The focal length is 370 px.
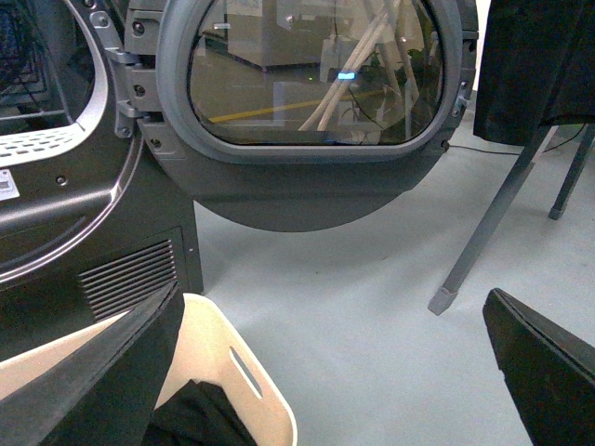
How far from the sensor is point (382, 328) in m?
0.78

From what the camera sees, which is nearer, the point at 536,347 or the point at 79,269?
the point at 536,347

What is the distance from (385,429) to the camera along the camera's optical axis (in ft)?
1.93

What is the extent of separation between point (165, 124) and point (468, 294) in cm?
76.9

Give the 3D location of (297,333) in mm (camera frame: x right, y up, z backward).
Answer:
(0, -213, -755)

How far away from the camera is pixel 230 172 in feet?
1.79

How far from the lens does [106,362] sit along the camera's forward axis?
6.8 centimetres

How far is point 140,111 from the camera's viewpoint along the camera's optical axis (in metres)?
0.48

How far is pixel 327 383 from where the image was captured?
65.6cm

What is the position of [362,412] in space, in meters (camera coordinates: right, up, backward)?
(0.108, -0.304, -0.611)

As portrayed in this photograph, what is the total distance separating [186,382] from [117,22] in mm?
505

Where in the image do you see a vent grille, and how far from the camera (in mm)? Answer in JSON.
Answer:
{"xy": [126, 273], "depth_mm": 667}

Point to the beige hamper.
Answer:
(246, 386)

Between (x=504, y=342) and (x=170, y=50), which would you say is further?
(x=170, y=50)

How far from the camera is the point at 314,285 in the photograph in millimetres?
881

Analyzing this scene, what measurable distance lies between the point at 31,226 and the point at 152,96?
0.27 m

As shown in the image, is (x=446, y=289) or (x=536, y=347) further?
(x=446, y=289)

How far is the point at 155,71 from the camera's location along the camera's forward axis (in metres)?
0.44

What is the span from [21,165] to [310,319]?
1.862 feet
